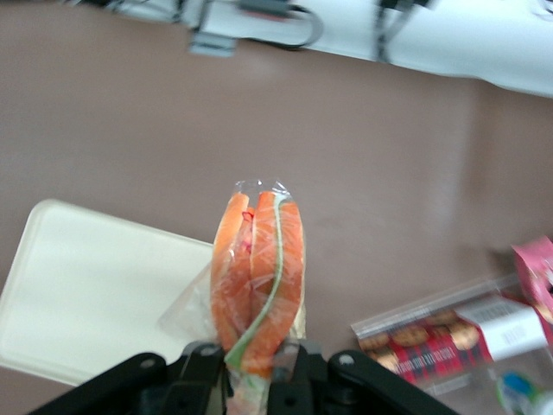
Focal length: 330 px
* **range to the surface at (233, 172):** 22.0 in
* **range the surface at (196, 37) to the cream tray seen at (95, 295):** 18.6 in
* **the surface at (244, 264)–the surface at (133, 67) distance:** 22.8 in
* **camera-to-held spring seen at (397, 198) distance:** Not visible
